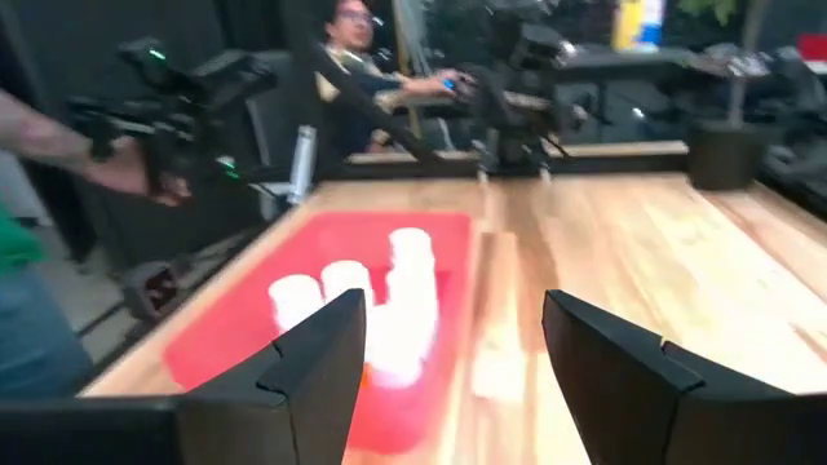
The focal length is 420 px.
Estimate how far the red tray @ (x=234, y=330) sits to the left or right of the gripper tips. I need it in meters. Roughly is fine. left by 0.17 m
how far till the fingertips are even with the red tray @ (x=234, y=330)
I need it in meters. Roughly is fine. 0.20 m
Where is the red tray @ (x=234, y=330) vertically relative to where my hand is pointing, in the wrist camera image? I need it in meters. Roughly is fine. down by 0.14 m
